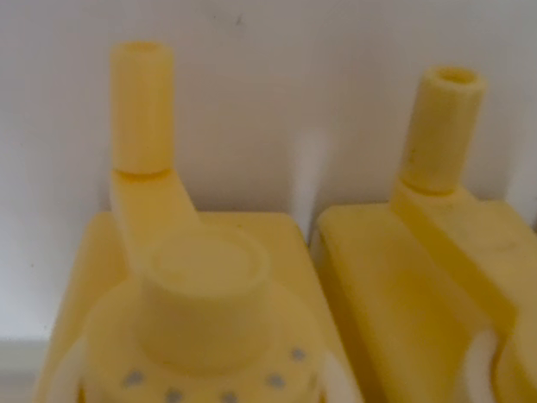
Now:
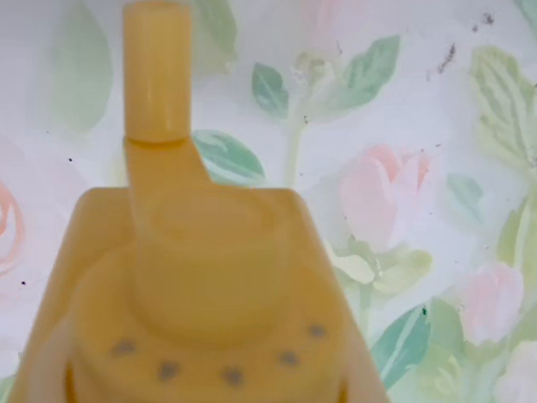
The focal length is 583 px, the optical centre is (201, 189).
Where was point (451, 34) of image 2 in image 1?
out of view
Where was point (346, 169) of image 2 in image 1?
out of view
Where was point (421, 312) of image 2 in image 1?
out of view
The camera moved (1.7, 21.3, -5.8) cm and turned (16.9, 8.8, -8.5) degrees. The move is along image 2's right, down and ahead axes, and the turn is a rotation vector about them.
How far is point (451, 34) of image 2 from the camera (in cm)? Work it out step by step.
Match in image 1: out of view, so can't triangulate
Depth ≈ 24.0 cm
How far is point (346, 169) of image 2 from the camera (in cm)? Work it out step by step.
Match in image 1: out of view, so can't triangulate
Depth ≈ 25.0 cm
